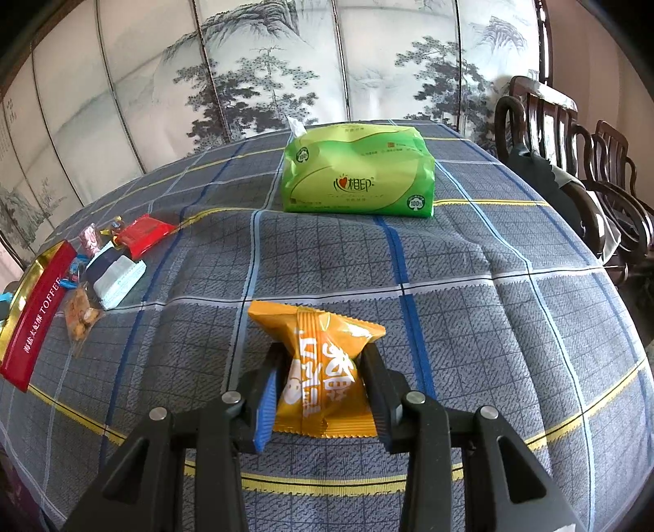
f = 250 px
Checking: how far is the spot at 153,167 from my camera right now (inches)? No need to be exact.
The spot at 153,167 appears at a camera distance of 35 inches.
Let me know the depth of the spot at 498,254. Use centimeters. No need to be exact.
The estimated depth of the spot at 498,254 from the camera is 15 centimeters.
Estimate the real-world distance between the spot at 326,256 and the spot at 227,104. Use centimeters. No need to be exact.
Between the spot at 326,256 and the spot at 227,104, the distance is 95 centimeters.
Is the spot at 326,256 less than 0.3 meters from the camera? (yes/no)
Yes.
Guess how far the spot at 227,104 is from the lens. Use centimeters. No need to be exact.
From where the picture was taken, the spot at 227,104 is about 74 centimeters away.
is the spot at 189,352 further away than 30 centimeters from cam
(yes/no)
No.
